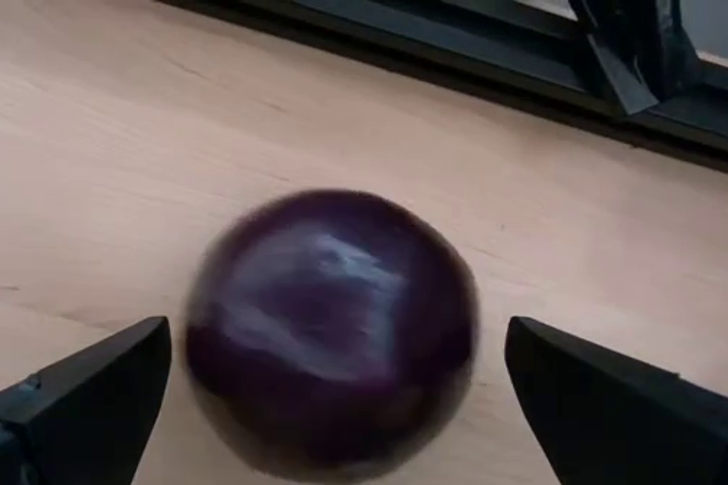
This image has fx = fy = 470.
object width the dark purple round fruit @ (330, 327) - 63 mm
